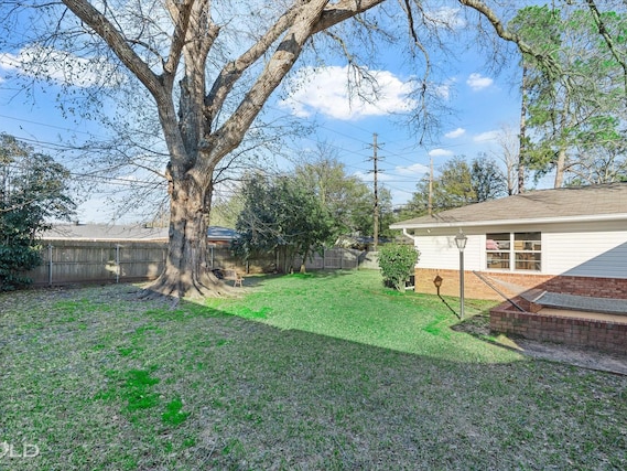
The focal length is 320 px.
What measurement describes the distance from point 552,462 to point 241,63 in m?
9.45

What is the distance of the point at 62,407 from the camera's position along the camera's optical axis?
2.78m

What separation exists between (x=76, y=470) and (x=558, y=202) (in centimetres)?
1163

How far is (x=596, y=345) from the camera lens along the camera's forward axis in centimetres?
490

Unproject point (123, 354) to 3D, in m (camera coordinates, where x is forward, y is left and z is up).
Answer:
(4.13, 2.40, -1.51)

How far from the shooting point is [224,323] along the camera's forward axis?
5.87 m

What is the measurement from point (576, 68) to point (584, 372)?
25.2 feet

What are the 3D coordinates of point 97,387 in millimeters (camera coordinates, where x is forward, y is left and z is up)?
(3172, 2102, -1480)

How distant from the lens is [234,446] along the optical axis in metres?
2.36

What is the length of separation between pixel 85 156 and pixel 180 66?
3.43 meters

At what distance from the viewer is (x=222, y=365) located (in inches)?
153

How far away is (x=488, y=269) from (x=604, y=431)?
751cm

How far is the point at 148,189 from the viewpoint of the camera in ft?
30.8

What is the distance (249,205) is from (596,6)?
9.78 m

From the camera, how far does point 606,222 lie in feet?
25.3

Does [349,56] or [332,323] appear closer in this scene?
[332,323]

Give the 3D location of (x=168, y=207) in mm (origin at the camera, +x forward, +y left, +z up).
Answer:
(10056, 4496, 856)

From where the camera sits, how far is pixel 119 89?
815 centimetres

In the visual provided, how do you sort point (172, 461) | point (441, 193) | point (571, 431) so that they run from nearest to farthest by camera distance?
point (172, 461) → point (571, 431) → point (441, 193)

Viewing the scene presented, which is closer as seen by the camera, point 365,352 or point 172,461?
point 172,461

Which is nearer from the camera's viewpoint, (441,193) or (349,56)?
(349,56)

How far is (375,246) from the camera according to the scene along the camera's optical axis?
23851 mm

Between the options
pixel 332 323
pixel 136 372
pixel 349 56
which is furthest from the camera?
pixel 349 56
